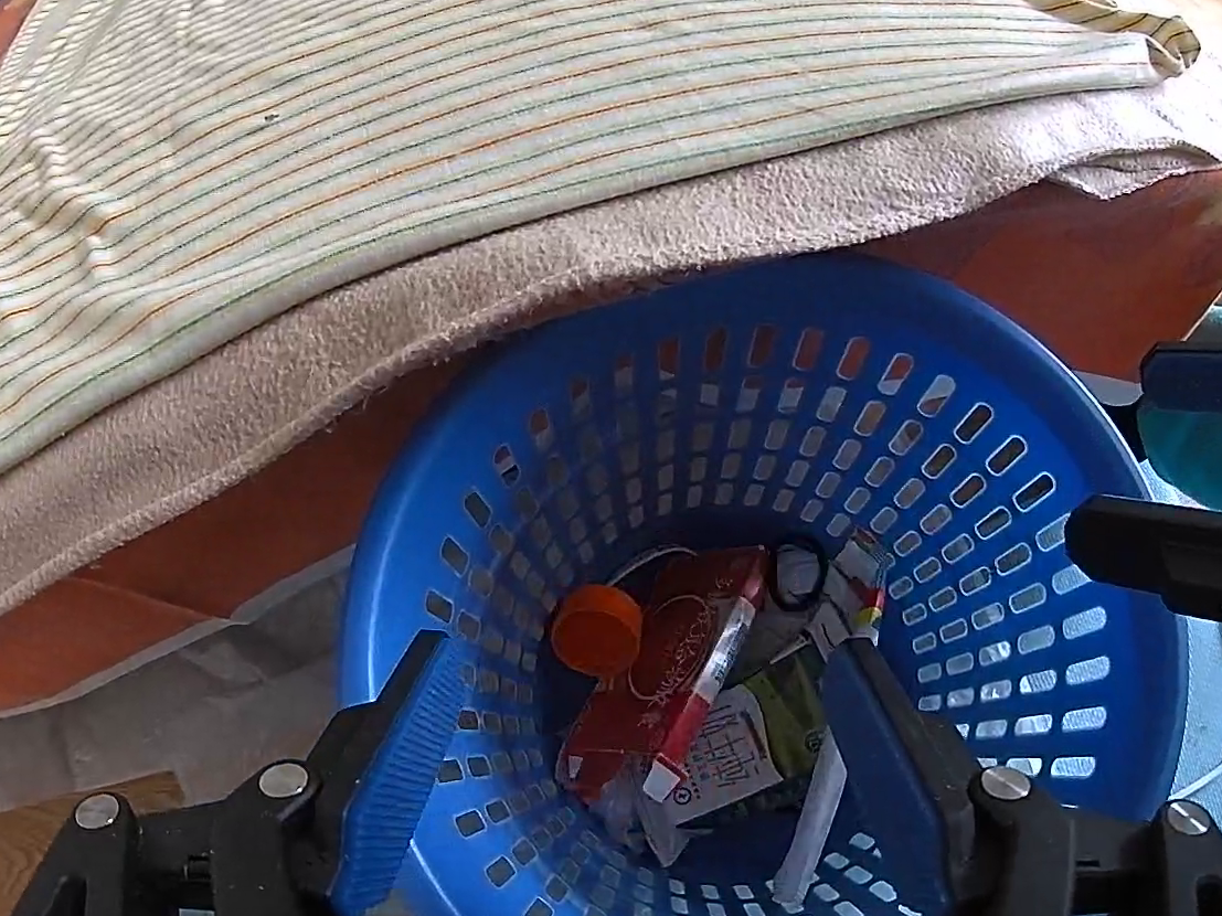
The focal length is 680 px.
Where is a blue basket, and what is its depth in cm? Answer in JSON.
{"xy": [829, 395], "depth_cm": 26.8}
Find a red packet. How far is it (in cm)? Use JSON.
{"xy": [645, 714], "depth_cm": 30.9}
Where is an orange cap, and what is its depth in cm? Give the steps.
Pixel: (595, 635)
Edge pixels: (583, 673), (612, 586)
Span in the image = √((612 − 583)² + (673 − 586)²) = 92 px
Real span ≈ 4.9 cm
Distance from the camera = focal length × real span / span in the image = 680 × 4.9 / 92 = 36.2 cm
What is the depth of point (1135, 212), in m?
0.221
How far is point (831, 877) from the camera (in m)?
0.268
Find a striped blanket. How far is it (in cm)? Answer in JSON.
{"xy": [405, 32], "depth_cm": 16.8}
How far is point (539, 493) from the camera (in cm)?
25.9
